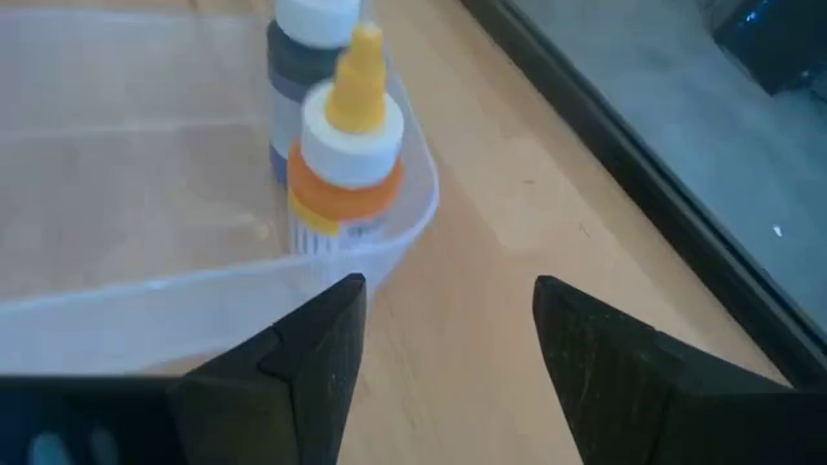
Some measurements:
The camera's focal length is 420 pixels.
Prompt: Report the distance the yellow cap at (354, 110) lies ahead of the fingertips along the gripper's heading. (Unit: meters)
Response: Around 0.027m.

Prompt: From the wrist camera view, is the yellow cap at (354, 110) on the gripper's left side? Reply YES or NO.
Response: YES.

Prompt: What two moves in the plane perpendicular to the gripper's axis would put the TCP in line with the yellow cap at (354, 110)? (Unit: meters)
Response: Left: 0.027m; up: 0.046m.

